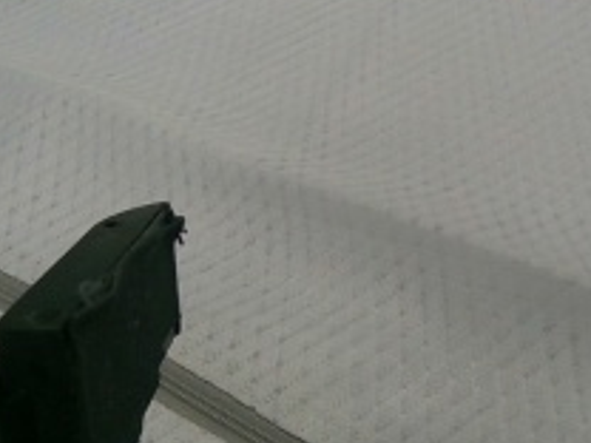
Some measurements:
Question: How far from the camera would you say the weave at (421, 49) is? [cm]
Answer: I'd say 23.7cm.

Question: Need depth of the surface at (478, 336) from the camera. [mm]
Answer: The depth is 174mm.

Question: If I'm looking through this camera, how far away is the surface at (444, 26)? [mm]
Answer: Estimated at 243mm.

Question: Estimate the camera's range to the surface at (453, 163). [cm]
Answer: I'd say 20.7cm.

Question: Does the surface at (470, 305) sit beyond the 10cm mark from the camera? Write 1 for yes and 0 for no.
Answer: 1

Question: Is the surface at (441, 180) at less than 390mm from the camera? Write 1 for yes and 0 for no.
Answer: 1

